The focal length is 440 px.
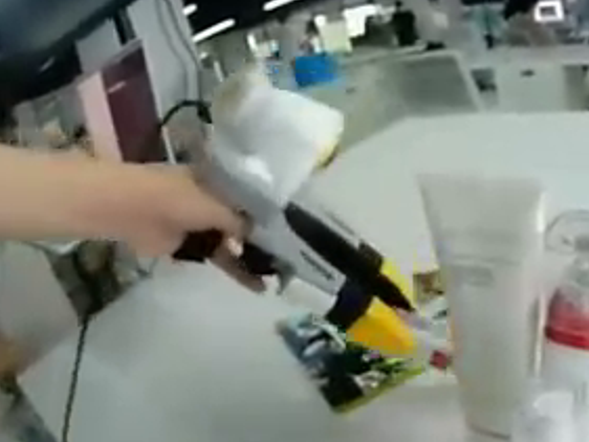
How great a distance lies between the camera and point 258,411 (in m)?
0.35

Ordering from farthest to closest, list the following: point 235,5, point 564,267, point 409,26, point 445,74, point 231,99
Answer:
point 235,5
point 409,26
point 445,74
point 231,99
point 564,267

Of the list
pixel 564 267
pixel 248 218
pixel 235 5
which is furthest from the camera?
pixel 235 5

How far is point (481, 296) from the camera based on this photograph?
192 millimetres

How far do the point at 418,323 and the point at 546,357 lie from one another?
11.4 cm

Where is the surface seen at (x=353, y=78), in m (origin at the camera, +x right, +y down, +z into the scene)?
(0.361, -0.931, 2.768)

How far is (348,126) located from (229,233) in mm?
2698

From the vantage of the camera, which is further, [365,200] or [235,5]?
[235,5]

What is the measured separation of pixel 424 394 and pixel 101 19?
0.72 meters

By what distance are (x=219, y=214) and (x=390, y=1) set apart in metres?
4.88

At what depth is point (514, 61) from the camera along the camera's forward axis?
215.2cm

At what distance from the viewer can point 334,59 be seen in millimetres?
3168

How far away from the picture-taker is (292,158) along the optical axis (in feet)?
0.82

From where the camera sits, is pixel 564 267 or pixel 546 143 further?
pixel 546 143

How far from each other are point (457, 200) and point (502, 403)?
0.382ft

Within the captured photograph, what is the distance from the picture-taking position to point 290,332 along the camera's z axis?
0.45 metres

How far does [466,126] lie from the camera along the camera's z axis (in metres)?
1.04

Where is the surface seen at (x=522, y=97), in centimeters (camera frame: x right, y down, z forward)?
(121.0, -70.8, 212.5)

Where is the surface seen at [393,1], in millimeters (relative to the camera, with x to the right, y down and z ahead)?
(1003, -2438, 4363)

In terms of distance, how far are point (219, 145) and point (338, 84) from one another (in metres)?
2.77

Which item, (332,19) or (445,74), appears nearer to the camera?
(445,74)

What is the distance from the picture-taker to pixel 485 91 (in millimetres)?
2283

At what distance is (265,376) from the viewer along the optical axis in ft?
1.29
